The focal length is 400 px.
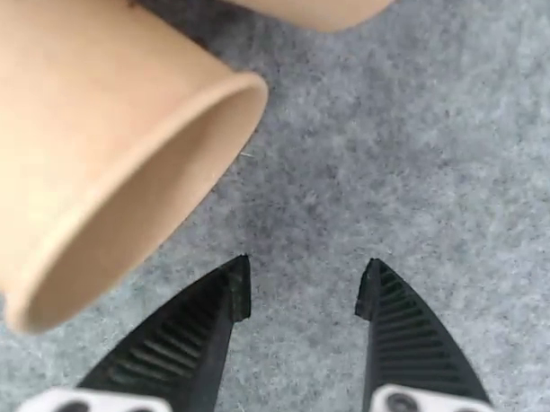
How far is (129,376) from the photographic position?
0.081 metres

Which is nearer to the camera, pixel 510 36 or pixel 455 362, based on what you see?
pixel 455 362

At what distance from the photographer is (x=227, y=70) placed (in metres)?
0.081

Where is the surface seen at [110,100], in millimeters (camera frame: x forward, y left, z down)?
(64, 26, -16)

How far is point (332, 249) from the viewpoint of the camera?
141 mm

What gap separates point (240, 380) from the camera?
14.4 centimetres

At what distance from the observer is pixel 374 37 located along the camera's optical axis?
133mm

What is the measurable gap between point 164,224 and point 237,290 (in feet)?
0.102

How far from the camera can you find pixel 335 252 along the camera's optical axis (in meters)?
0.142

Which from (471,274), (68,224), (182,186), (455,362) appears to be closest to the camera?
(68,224)

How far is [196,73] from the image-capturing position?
0.238ft

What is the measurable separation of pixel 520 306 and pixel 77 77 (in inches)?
6.44

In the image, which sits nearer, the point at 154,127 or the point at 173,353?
the point at 154,127

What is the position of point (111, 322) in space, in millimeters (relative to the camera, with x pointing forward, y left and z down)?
(137, 55, 39)

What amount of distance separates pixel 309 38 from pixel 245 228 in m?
0.066

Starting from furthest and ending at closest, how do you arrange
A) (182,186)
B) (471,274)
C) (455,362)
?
(471,274) → (182,186) → (455,362)

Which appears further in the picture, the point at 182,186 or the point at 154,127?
the point at 182,186

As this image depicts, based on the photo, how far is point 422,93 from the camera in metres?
0.137

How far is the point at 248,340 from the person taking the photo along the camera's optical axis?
143 millimetres

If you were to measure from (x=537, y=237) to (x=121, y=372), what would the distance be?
147 mm

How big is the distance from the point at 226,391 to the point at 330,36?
0.127 m

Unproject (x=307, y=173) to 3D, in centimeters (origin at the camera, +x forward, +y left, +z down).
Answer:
(13.7, -1.1, -1.1)
